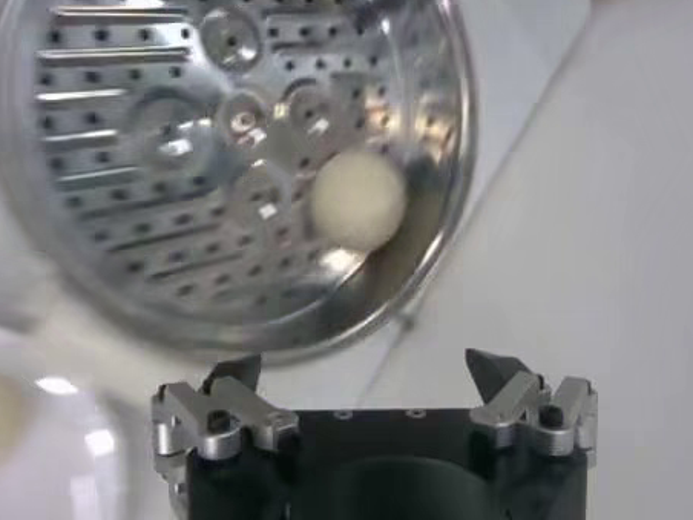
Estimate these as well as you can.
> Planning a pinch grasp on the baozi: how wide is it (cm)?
approximately 7.2 centimeters
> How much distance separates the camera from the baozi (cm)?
approximately 36.9 centimeters
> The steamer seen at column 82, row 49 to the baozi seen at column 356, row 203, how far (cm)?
approximately 19.7 centimeters
